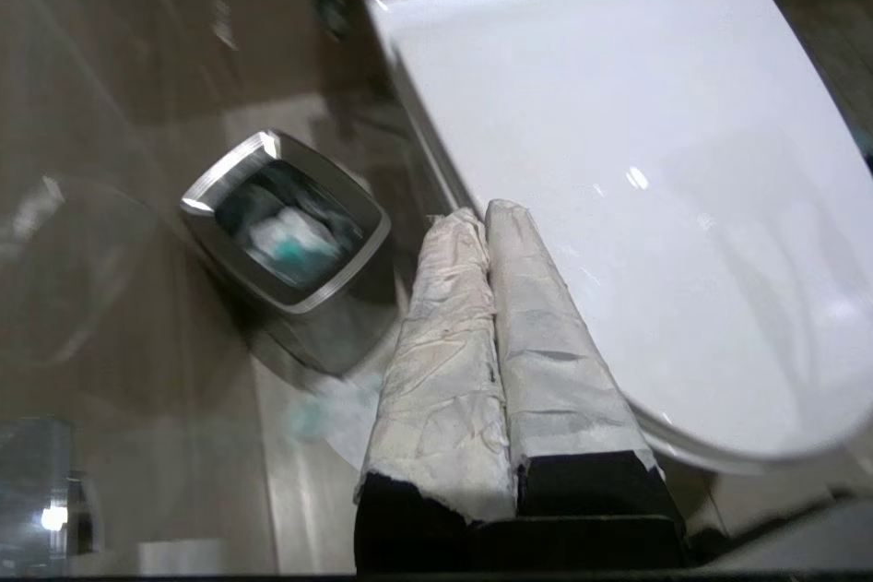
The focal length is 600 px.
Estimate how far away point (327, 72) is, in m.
1.064
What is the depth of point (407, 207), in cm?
101.6
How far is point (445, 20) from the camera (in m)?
0.618
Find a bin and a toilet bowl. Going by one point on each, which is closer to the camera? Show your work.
Bin: at (326, 308), depth ≈ 67.4 cm
Toilet bowl: at (613, 94), depth ≈ 56.5 cm
Comparison: 56.5 < 67.4
Answer: toilet bowl
